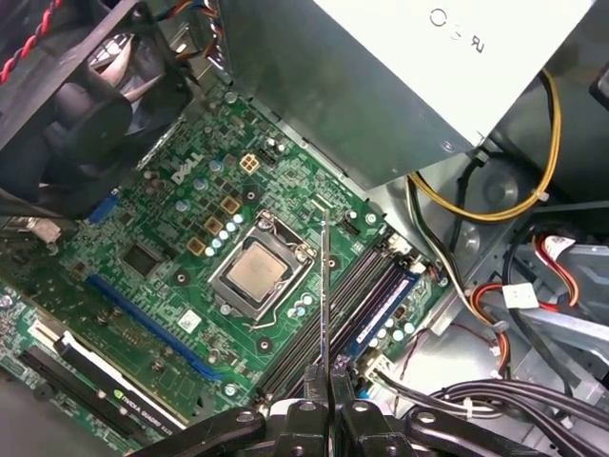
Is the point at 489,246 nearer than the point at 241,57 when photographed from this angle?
No

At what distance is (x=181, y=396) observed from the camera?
0.676ft

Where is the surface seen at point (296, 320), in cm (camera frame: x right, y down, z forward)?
(-0.5, 6.2, 27.0)

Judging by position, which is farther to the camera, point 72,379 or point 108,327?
point 72,379

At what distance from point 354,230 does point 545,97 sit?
0.462 feet

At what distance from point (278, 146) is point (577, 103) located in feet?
0.59

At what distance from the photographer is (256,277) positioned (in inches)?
10.26

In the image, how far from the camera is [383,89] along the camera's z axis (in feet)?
0.48

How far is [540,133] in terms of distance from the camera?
0.25 m

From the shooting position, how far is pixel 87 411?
25.3 centimetres

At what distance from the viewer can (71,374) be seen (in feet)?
0.82

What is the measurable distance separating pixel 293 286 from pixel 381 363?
3.09 inches

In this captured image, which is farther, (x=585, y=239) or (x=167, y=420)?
(x=585, y=239)

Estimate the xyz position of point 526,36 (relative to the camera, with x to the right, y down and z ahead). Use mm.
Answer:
(82, -72, 136)

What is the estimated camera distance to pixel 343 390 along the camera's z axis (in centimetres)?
12.1

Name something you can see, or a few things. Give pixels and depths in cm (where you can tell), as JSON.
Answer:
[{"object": "ram", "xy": [325, 295]}, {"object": "processor socket", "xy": [254, 272], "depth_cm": 26.1}, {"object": "power supply box", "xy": [381, 87], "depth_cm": 14.6}]

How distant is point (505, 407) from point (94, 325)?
9.54 inches

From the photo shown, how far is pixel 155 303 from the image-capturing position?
26.0cm
